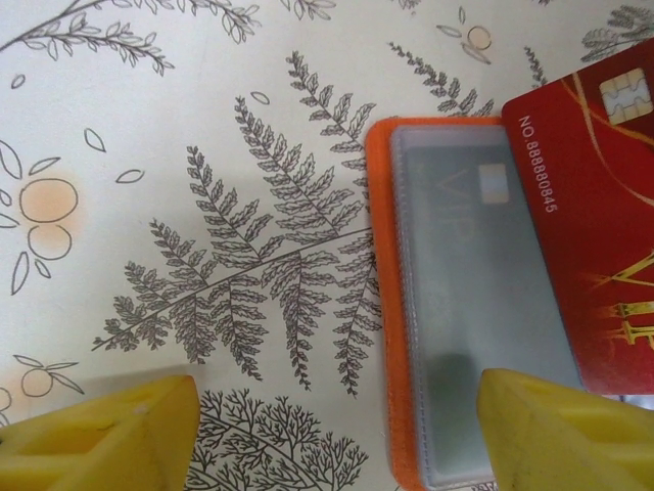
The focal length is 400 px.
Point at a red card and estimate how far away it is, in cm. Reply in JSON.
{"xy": [603, 215], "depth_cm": 9.7}
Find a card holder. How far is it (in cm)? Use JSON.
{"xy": [470, 308], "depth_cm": 10.6}
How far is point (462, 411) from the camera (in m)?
0.104
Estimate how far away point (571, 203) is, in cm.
10.2
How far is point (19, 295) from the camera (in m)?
0.094
